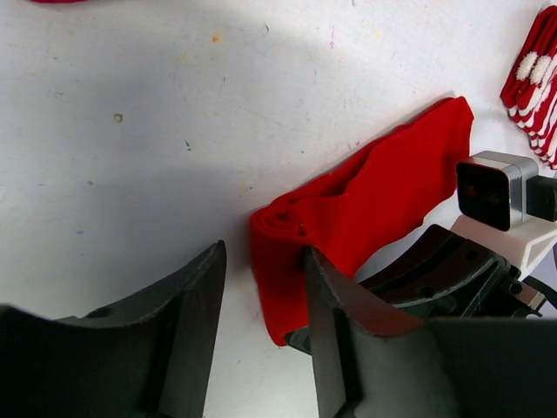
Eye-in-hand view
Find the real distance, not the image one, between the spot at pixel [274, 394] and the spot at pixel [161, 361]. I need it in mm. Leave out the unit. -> 182
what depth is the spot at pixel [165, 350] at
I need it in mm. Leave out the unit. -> 71
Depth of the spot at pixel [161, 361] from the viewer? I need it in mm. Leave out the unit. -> 69
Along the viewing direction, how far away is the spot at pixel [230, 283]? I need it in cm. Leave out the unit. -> 16.4
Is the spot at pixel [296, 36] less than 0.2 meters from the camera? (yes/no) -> Yes
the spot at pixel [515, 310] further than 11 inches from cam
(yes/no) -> No
